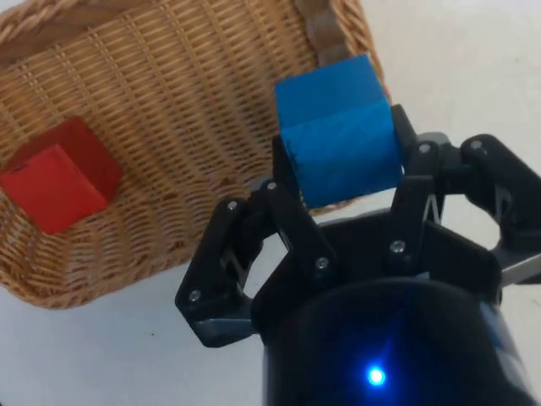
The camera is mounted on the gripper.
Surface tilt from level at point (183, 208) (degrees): 64
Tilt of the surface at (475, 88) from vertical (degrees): 90
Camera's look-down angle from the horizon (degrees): 60
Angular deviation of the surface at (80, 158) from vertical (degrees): 0
